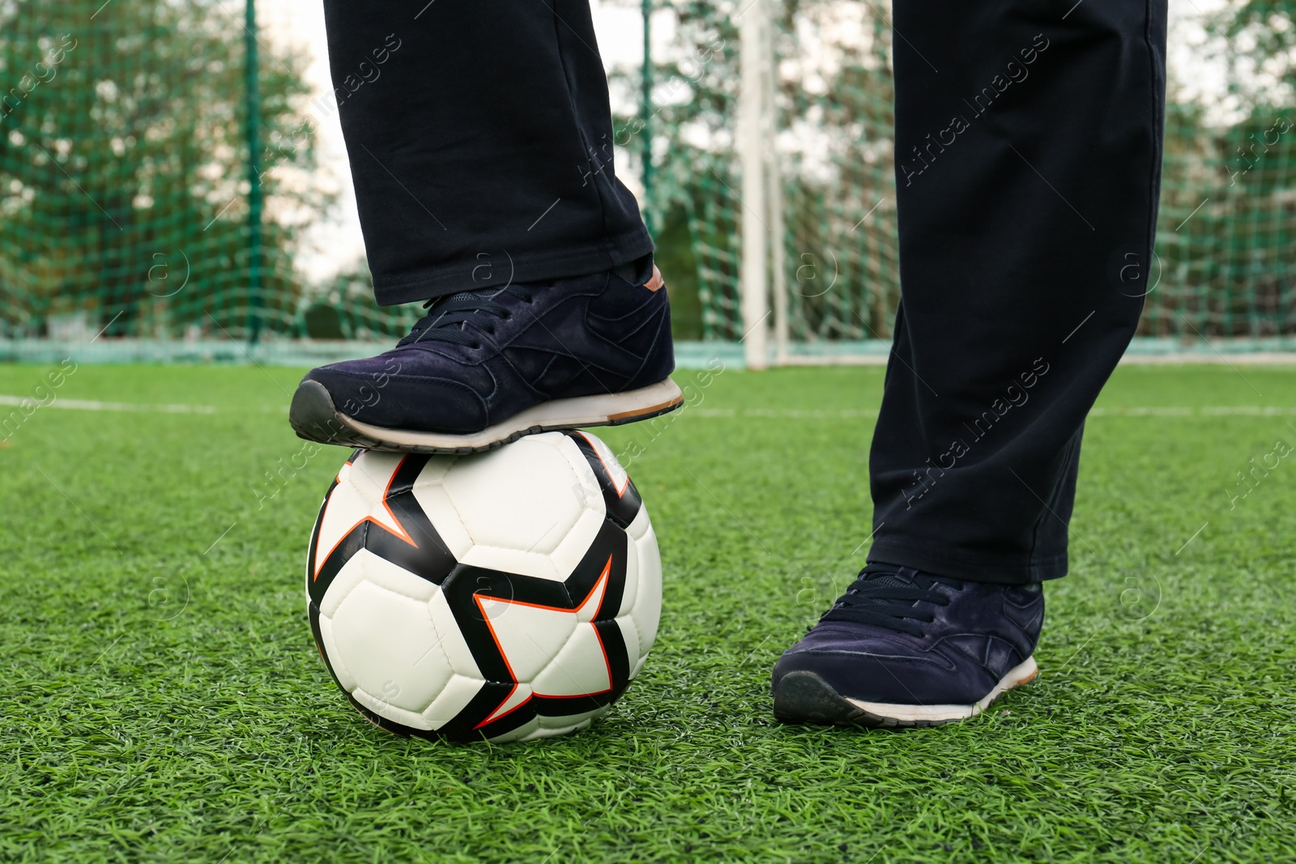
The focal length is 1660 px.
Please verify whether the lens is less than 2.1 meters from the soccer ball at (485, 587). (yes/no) yes
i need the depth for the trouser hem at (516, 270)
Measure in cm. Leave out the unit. 108.7
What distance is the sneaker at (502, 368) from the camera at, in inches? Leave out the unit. 41.2
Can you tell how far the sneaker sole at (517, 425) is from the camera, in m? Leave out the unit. 1.061
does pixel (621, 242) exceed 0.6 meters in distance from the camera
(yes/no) yes
